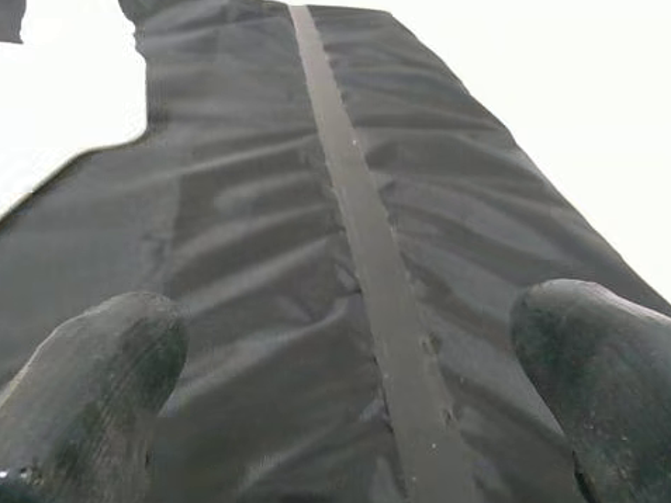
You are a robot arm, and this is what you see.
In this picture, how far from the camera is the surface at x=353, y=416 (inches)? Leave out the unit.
5.3

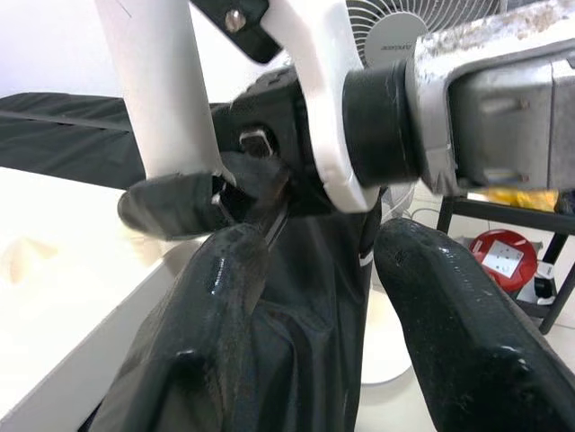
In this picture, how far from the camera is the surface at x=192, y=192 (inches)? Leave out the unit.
4.5

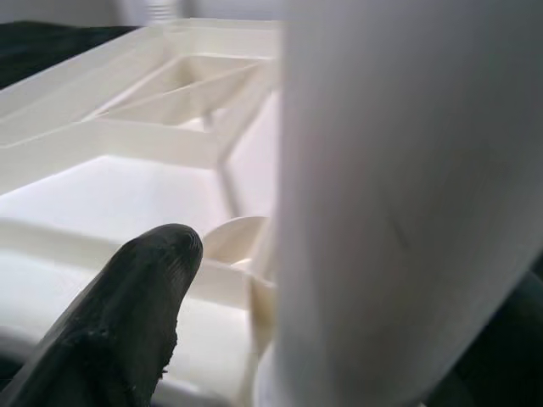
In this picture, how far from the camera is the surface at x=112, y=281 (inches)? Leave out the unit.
2.6

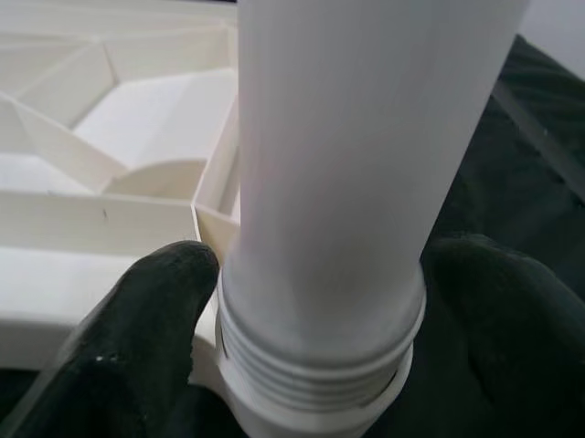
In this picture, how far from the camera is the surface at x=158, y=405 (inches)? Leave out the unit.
2.5

